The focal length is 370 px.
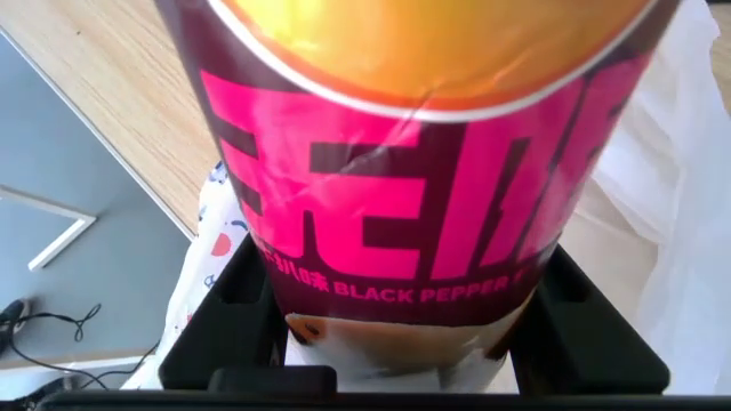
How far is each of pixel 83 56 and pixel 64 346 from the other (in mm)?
1262

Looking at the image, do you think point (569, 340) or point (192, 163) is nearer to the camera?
point (569, 340)

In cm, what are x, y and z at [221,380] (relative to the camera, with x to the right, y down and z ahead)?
(-2.4, 2.9, 6.3)

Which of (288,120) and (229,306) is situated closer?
(288,120)

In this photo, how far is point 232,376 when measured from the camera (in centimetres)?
6.4

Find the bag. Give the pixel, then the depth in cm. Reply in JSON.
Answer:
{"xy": [675, 148], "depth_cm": 22.3}

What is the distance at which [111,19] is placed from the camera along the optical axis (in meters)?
0.37

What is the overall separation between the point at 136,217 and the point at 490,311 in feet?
4.92

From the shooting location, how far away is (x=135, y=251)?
1283mm

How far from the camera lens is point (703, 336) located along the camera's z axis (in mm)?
188

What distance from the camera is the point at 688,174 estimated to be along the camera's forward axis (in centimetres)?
21.6

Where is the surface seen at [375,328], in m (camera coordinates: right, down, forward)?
(0.002, 0.023, 0.072)

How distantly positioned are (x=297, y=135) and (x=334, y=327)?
4.3 centimetres

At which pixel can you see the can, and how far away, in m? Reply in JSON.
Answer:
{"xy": [423, 182], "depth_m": 0.049}

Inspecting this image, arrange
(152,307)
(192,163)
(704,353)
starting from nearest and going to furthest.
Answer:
1. (704,353)
2. (192,163)
3. (152,307)

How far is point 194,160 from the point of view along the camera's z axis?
0.968 feet

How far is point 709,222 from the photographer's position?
20.5 cm

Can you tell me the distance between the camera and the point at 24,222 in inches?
56.36

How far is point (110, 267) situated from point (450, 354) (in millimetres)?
1511
